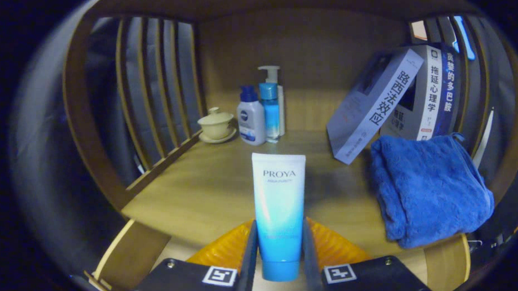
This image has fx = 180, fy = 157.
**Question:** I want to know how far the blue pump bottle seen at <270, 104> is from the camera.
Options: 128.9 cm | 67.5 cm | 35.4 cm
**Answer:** 35.4 cm

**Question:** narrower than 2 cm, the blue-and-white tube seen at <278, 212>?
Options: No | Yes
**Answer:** No

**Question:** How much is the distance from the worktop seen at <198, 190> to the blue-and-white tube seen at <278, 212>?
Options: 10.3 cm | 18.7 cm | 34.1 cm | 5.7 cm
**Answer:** 18.7 cm

